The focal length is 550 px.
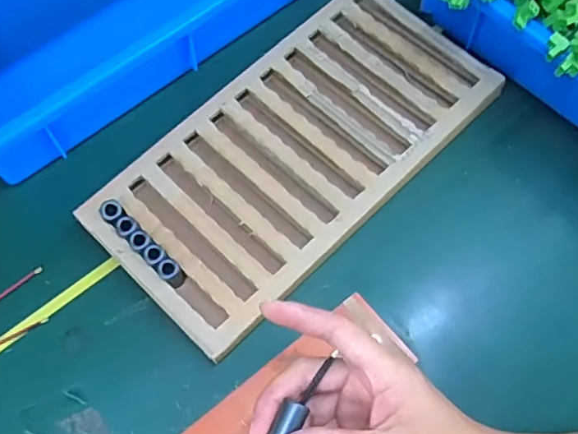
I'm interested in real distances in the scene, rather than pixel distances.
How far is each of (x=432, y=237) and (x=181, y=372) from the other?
0.770 ft

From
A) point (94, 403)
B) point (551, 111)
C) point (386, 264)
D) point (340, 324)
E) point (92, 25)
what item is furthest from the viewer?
point (92, 25)

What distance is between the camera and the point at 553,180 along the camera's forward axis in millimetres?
492

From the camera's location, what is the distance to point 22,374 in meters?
0.42

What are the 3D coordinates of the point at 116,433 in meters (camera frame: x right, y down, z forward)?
(-0.132, 0.166, 0.407)

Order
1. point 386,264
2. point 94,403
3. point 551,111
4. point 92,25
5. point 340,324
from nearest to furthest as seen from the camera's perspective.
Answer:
point 340,324, point 94,403, point 386,264, point 551,111, point 92,25

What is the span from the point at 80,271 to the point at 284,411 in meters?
0.23

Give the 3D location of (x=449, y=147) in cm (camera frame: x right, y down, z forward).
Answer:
(14.1, -6.0, 50.2)

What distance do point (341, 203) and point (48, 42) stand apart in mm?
354

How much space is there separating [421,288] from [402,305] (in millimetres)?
21

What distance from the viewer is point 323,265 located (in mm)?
453

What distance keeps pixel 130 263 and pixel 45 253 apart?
0.09 metres

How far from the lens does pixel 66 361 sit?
16.92 inches

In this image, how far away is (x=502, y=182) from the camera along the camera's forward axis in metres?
0.49

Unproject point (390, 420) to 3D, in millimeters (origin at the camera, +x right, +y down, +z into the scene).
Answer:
(58, 116, 311)

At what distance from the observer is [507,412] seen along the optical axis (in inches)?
16.70

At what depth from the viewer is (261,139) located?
488 millimetres

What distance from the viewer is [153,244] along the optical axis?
441 mm

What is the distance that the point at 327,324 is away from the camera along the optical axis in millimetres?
325

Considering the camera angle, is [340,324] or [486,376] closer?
[340,324]

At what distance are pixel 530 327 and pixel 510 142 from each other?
16.7 centimetres

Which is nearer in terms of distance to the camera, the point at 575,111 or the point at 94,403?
the point at 94,403

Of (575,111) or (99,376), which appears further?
(575,111)
